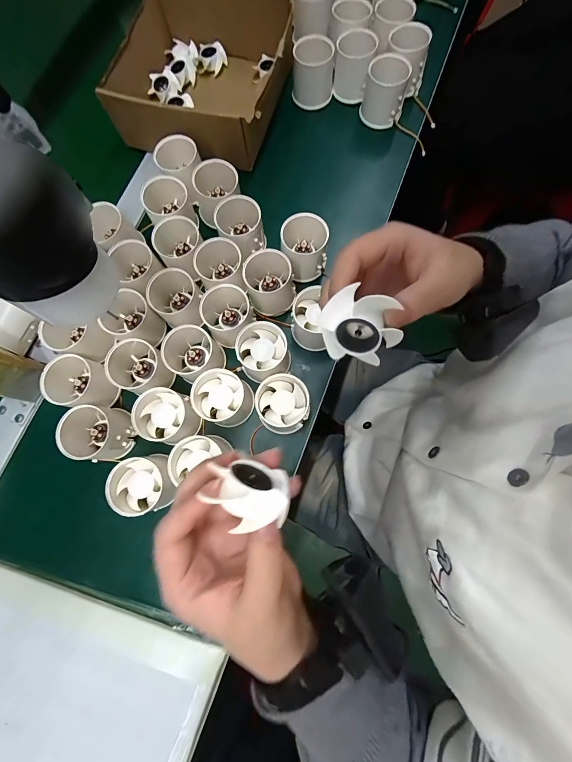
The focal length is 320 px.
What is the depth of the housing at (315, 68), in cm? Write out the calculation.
Edge pixels: (313, 34), (312, 111)
Real size ≈ 10.2 cm
Size in the image = √((313 - 312)² + (111 - 34)²) = 77 px
Depth = focal length × real size / size in the image = 320 × 10.2 / 77 = 42.4 cm
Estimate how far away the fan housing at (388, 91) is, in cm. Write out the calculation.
Edge pixels: (394, 53), (374, 129)
Real size ≈ 10.2 cm
Size in the image = √((394 - 374)² + (129 - 53)²) = 79 px
Depth = focal length × real size / size in the image = 320 × 10.2 / 79 = 41.3 cm
